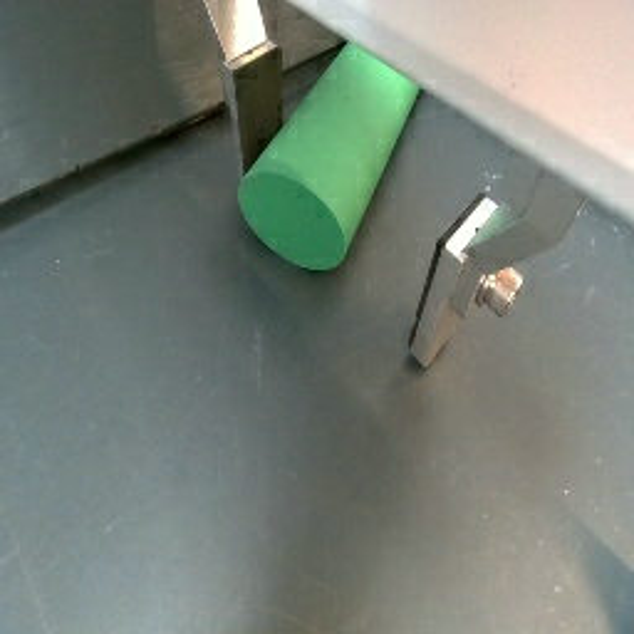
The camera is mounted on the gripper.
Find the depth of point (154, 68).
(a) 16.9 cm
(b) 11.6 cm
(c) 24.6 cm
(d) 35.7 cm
(a)
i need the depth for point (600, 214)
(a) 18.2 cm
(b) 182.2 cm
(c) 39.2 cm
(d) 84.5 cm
(a)
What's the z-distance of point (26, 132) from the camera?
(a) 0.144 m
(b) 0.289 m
(a)
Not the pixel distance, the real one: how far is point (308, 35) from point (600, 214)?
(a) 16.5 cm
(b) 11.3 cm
(a)
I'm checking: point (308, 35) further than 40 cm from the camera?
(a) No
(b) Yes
(a)
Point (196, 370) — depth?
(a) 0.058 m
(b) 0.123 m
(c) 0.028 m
(b)
